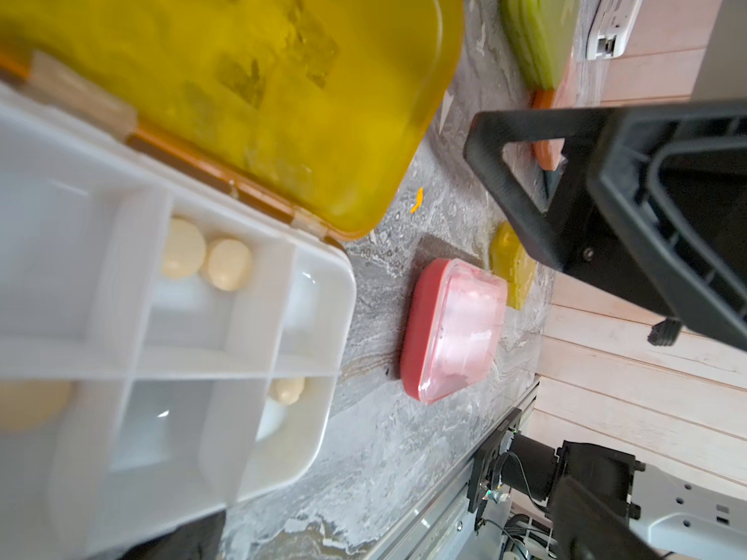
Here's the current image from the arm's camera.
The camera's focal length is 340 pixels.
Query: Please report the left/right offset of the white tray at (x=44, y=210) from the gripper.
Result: Roughly 0.055 m left.
